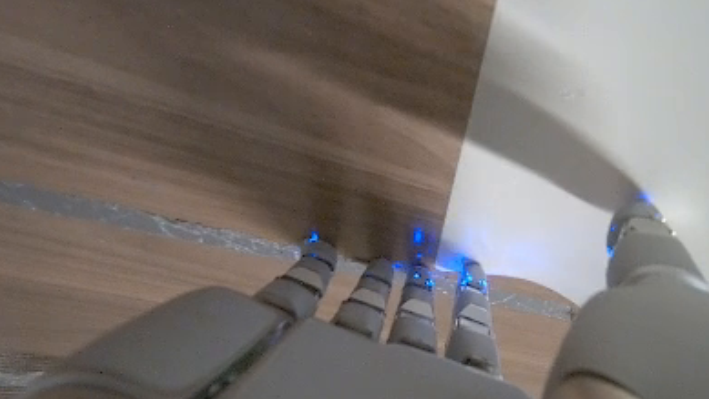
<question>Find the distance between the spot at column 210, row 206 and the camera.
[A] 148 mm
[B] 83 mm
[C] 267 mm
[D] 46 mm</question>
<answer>A</answer>
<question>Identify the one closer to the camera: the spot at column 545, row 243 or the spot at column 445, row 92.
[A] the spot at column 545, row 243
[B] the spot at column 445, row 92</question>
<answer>B</answer>
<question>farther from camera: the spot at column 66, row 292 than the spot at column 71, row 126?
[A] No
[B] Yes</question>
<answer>B</answer>
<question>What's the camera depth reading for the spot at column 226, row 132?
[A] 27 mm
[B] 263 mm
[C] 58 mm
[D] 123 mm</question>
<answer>D</answer>
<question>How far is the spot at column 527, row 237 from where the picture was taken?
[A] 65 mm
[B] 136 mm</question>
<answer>B</answer>
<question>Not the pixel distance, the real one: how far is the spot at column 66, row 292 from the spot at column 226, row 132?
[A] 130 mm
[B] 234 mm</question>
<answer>A</answer>
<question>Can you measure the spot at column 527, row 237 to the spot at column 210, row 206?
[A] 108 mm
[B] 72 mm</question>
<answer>A</answer>
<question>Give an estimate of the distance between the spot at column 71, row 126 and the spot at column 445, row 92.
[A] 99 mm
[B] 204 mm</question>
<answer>A</answer>
